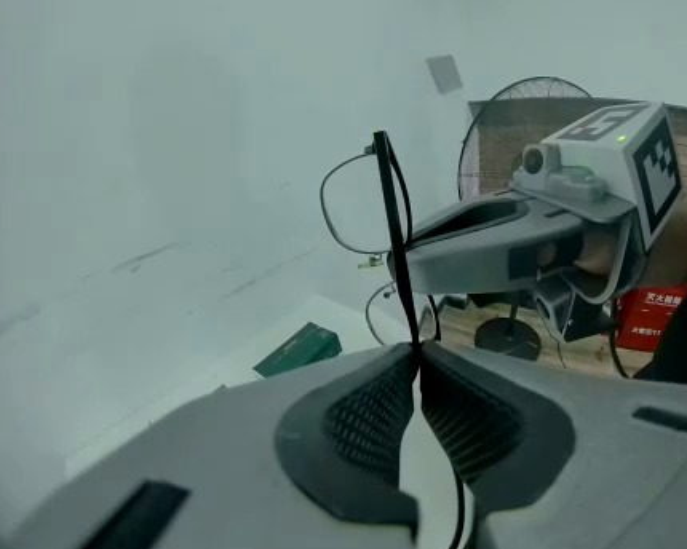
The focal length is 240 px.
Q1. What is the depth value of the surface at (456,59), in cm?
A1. 88.3 cm

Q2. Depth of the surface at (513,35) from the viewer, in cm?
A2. 63.5 cm

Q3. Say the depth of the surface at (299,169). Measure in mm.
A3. 637 mm

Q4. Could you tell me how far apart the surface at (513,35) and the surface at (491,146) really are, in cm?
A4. 65.7 cm

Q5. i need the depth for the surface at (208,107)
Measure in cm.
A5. 43.0 cm

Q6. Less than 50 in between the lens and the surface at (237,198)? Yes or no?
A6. yes

